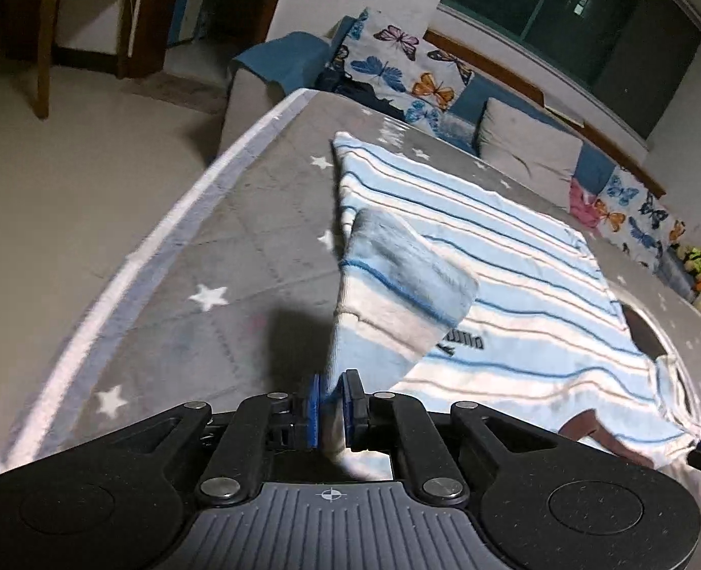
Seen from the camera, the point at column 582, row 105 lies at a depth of 210.4 cm.
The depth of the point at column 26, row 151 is 113.8 cm.
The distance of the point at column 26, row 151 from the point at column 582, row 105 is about 331.0 cm.
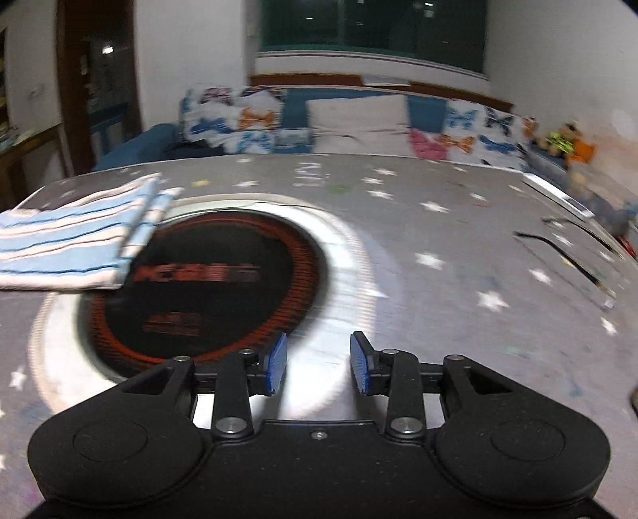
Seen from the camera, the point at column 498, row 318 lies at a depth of 19.8 cm.
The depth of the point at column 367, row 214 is 32.5 cm.
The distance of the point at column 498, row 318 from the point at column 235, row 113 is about 173.3 cm.
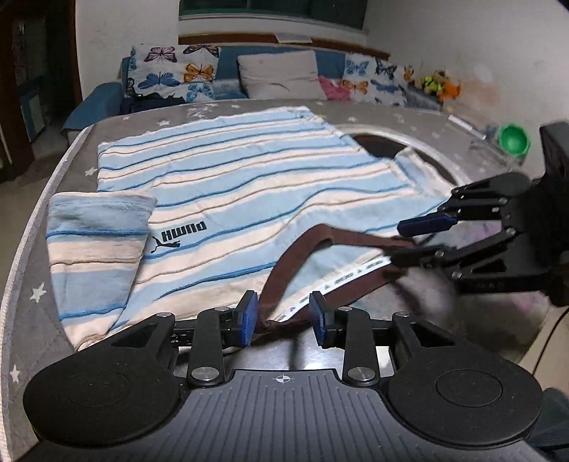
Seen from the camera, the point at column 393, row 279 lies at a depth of 23.6 cm.
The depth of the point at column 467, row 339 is 18.9 cm.
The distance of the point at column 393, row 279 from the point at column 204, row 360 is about 21.2 cm.
